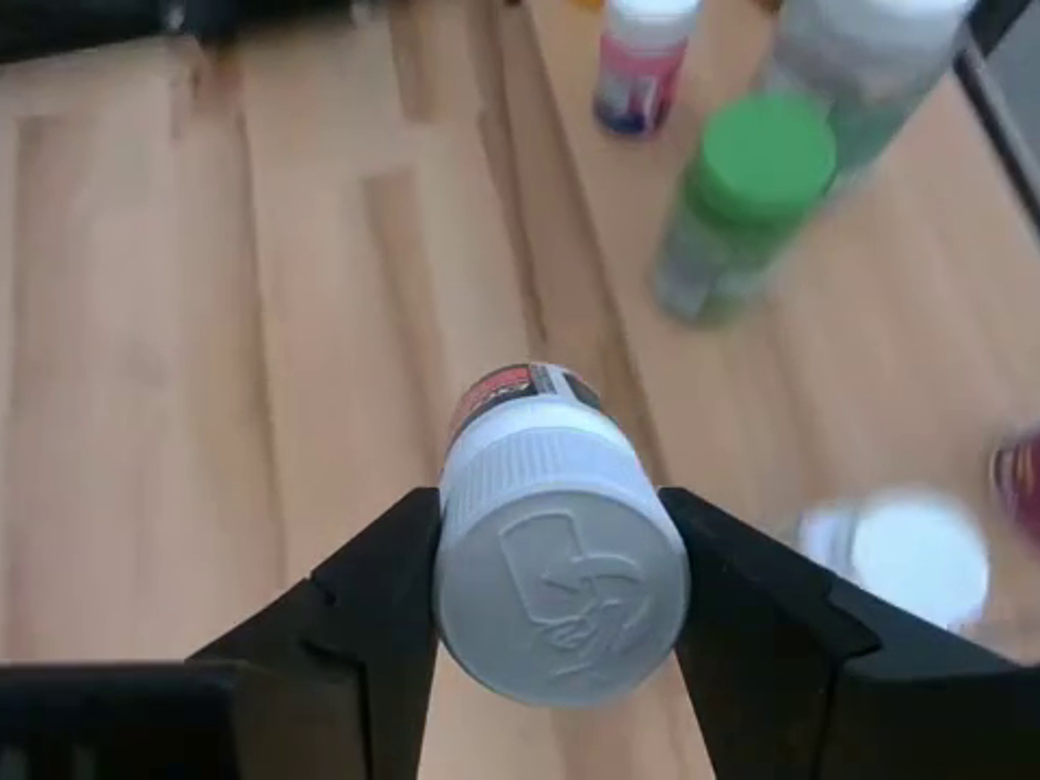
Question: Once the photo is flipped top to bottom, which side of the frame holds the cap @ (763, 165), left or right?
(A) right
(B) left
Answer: A

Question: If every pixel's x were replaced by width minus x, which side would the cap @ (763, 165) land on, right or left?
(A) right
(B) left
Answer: B

